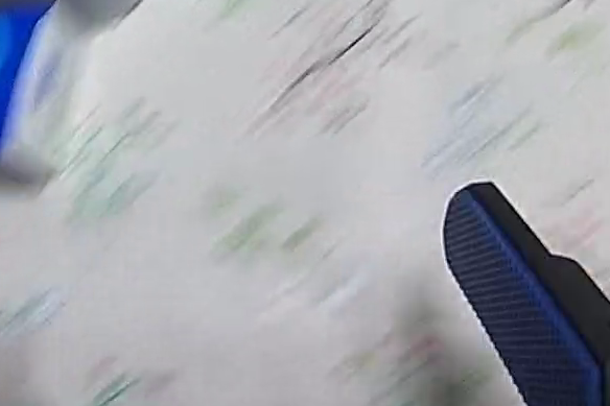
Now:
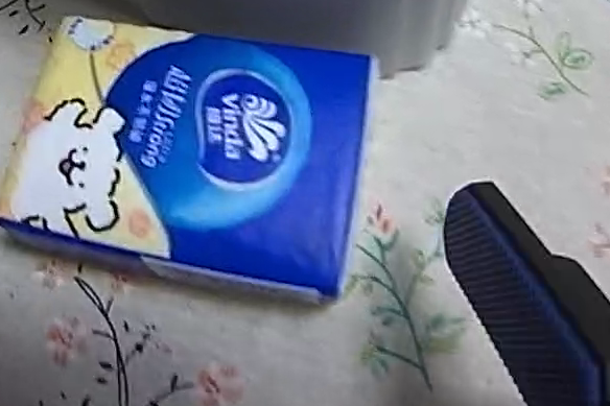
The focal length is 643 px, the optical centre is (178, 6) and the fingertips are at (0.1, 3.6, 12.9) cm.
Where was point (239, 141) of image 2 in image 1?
out of view
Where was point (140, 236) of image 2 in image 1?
out of view
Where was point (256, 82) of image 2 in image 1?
out of view
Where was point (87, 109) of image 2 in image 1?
out of view
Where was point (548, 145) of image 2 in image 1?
[217, 51]
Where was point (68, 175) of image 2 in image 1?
out of view
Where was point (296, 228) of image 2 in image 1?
out of view
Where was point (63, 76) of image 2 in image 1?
out of view
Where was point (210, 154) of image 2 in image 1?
out of view
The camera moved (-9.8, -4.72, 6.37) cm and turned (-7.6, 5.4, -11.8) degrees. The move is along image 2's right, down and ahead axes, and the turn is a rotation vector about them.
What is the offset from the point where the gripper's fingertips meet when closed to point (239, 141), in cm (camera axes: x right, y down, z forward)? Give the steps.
In image 1: out of view, so can't triangulate
Depth: about 12.4 cm
Right of the camera = (x - centre x) * depth / focal length = (239 - 178) * 12.4 / 643 = 1.2 cm
Down from the camera = (y - centre y) * depth / focal length = (141 - 6) * 12.4 / 643 = 2.6 cm
Offset = (right, down, depth) - fingertips = (1.2, 2.6, 12.4) - (0.1, 3.6, 12.9) = (1.1, -1.0, -0.5) cm
Between the fingers? maybe
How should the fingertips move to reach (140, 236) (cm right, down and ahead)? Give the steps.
In image 1: out of view, so can't triangulate
Depth: about 11.7 cm
Right of the camera: about -0.7 cm
Down from the camera: about 4.4 cm
Offset = (right, down, depth) - fingertips = (-0.7, 4.4, 11.7) - (0.1, 3.6, 12.9) = (-0.8, 0.8, -1.2) cm
Between the fingers? yes
